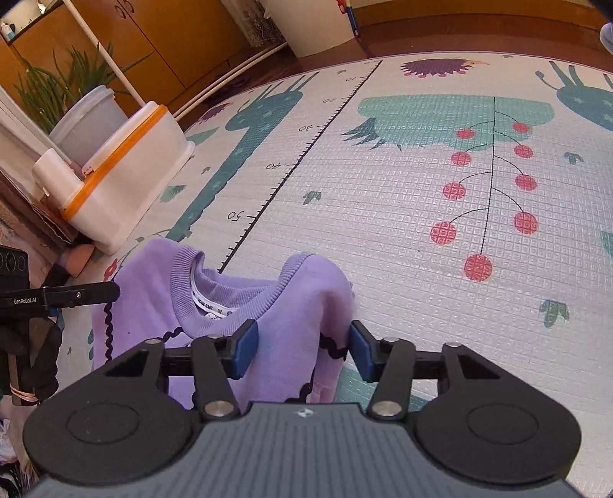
How far off is the point at (135,315) from the point at (124,65)?
a. 26.9 in
b. 100.5 in
c. 194.2 in
d. 52.0 in
d
Which sits further from the lens, the point at (303,134) or the point at (533,318)?
a. the point at (533,318)
b. the point at (303,134)
b
Now determine: the point at (135,315) or the point at (376,131), which is farther from the camera?
a. the point at (376,131)
b. the point at (135,315)
a
Need the closer of the point at (124,65) and the point at (260,228) to the camera.
a. the point at (260,228)
b. the point at (124,65)
a
Compute the depth of the point at (490,325) in camera coordinates.
a. 6.4 in
b. 4.1 in
c. 2.6 in
d. 10.1 in
a
